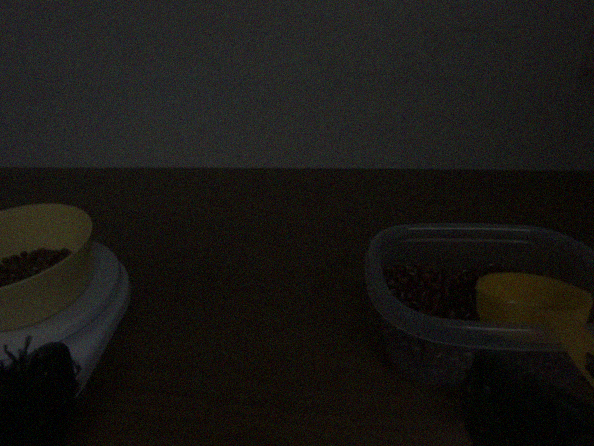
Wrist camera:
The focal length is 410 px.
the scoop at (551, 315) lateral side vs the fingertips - right
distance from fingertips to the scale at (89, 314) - 10.3 inches
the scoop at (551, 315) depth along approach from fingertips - 4.7 inches
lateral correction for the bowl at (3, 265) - left: 9.1 inches
